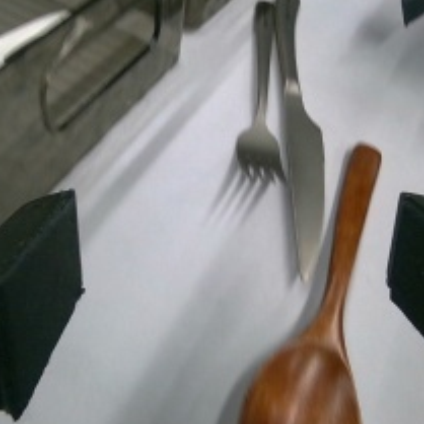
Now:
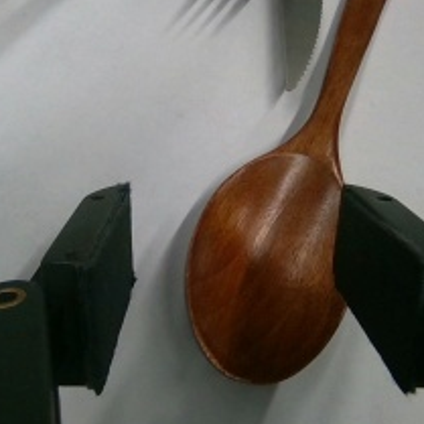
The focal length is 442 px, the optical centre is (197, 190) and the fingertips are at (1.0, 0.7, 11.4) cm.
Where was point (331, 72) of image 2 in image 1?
[334, 261]
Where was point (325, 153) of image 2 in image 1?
[334, 339]
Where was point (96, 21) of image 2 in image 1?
[149, 217]
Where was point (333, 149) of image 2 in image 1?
[339, 335]
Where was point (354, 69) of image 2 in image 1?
[351, 259]
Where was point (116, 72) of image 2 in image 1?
[167, 263]
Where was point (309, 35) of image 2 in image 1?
[315, 225]
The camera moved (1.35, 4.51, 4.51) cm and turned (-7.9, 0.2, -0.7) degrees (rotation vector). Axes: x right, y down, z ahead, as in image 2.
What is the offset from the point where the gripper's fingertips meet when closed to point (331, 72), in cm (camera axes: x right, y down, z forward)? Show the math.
In image 1: (334, 261)
Lens distortion: small
Without the rotation = (334, 261) rotated by (7.9, -0.2, 0.7) degrees = (330, 201)
Disparity in y = 201 - 72 = 129 px
Pixels from centre = 201 - 190 = 11 px
Depth = (focal length * move down - pixels from centre * move ahead) / disparity = (442 * 4.51 - 11 * 4.51) / 129 = (1993.42 - 49.61) / 129 = 1943.81 / 129 = 15.1 cm
Right of the camera = (x - centre x) * depth / focal length = (331 - 197) * 15.1 / 442 = 4.6 cm
Down from the camera = (y - centre y) * depth / focal length = (72 - 190) * 15.1 / 442 = -4.0 cm
Offset = (right, down, depth) - fingertips = (4.6, -4.0, 15.1) - (1.0, 0.7, 11.4) = (3.6, -4.7, 3.7) cm
Is that point where the fingertips would close? no
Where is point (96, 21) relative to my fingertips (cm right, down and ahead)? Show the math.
In image 1: (149, 217)
Lens distortion: small
Without the rotation = (149, 217) rotated by (7.9, -0.2, 0.7) degrees = (147, 155)
Disparity in y = 155 - 21 = 134 px
Pixels from centre = 155 - 190 = -35 px
Depth = (focal length * move down - pixels from centre * move ahead) / disparity = (442 * 4.51 - (-35) * 4.51) / 134 = (1993.42 - (-157.85)) / 134 = 2151.27 / 134 = 16.1 cm
Right of the camera = (x - centre x) * depth / focal length = (96 - 197) * 16.1 / 442 = -3.7 cm
Down from the camera = (y - centre y) * depth / focal length = (21 - 190) * 16.1 / 442 = -6.2 cm
Offset = (right, down, depth) - fingertips = (-3.7, -6.2, 16.1) - (1.0, 0.7, 11.4) = (-4.7, -6.9, 4.7) cm
Is that point where the fingertips would close? no
